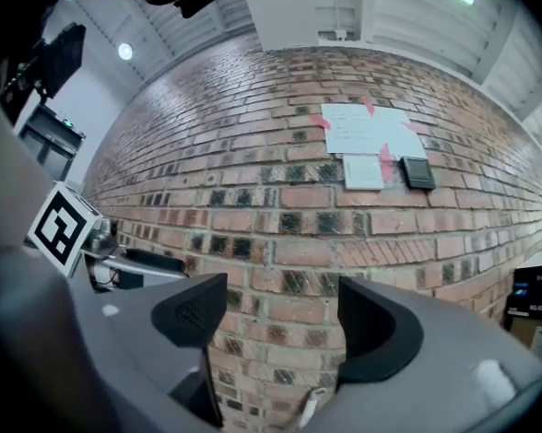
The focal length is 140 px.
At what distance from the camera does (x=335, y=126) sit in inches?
12.68

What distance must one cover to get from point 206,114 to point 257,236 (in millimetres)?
588

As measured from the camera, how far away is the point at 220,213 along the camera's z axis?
348 mm

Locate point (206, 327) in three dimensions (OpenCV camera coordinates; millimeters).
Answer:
(-38, 64, 65)

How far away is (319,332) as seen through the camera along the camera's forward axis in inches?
8.89

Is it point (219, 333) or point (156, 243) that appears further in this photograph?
point (156, 243)

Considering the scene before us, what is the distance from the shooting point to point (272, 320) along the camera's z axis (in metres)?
0.256

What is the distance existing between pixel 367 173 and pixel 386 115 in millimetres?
255

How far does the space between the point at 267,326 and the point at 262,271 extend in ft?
0.398

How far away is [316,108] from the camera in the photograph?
0.358m

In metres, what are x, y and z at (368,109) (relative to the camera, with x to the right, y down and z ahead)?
(0.303, -0.338, 0.310)

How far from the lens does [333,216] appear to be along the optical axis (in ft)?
0.898

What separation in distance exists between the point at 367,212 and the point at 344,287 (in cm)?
24.5

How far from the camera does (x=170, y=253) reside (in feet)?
1.191

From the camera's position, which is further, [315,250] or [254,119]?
[254,119]

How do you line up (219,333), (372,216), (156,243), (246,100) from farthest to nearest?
(246,100) > (156,243) > (219,333) > (372,216)

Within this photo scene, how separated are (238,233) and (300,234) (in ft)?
0.462

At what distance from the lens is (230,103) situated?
0.479 meters

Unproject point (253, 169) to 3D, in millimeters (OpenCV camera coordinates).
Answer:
(-48, -125, 355)

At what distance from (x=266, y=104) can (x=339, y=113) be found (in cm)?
25.8

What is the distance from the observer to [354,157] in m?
0.287

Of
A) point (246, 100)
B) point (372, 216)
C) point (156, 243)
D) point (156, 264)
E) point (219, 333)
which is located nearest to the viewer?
point (156, 264)

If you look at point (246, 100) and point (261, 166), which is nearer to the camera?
point (261, 166)
